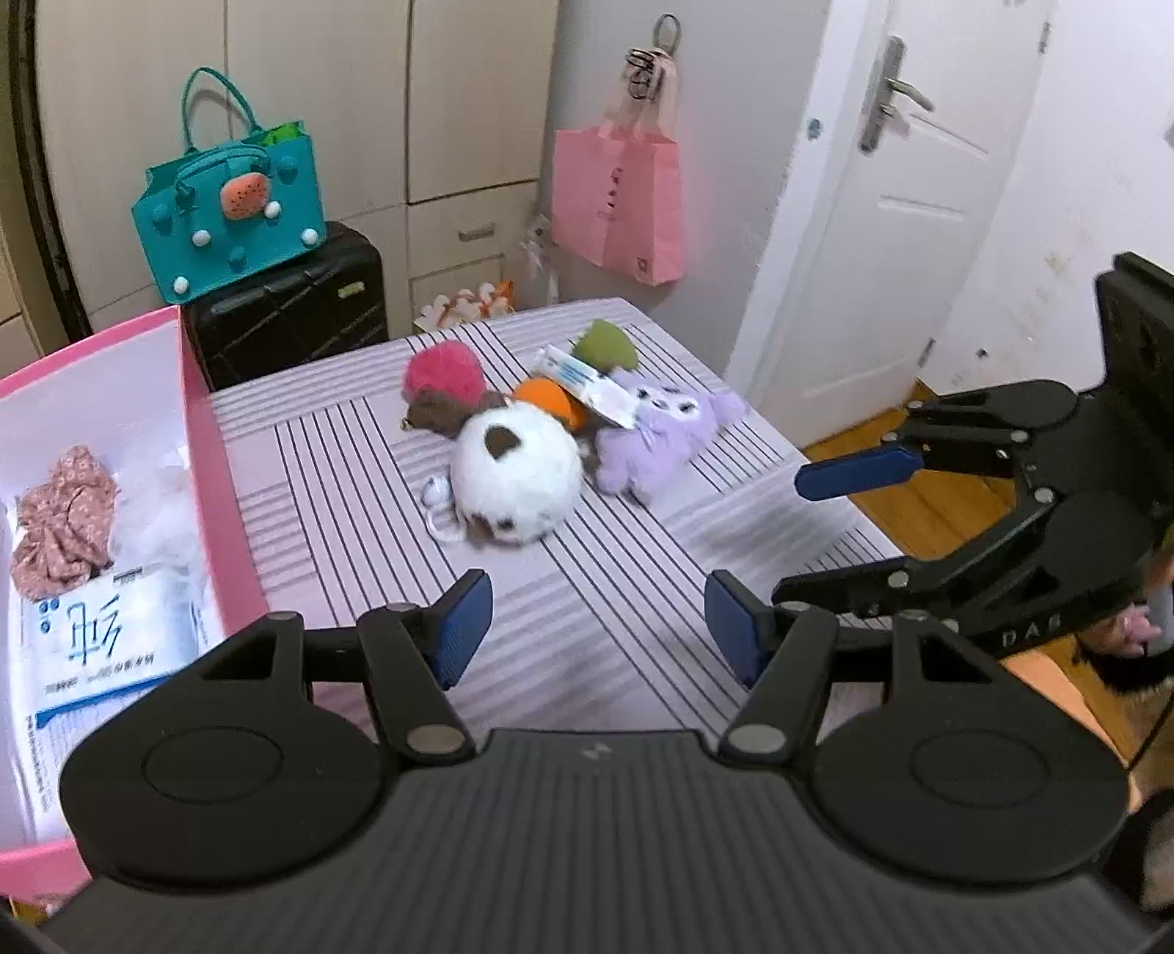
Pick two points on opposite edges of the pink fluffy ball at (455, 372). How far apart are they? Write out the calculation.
True size ≈ 5.3 cm
Edge pixels: (406, 368), (483, 375)
Apparent size = √((483 − 406)² + (375 − 368)²) = 77 px
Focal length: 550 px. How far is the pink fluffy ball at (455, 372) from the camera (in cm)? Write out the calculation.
Depth = focal length × true size ÷ apparent size = 550 × 5.3 ÷ 77 = 37.9 cm
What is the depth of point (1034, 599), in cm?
11.1
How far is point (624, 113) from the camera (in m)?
0.862
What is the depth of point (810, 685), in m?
0.070
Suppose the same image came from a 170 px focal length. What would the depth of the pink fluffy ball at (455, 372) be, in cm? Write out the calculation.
Depth = focal length × true size ÷ apparent size = 170 × 5.3 ÷ 77 = 11.7 cm
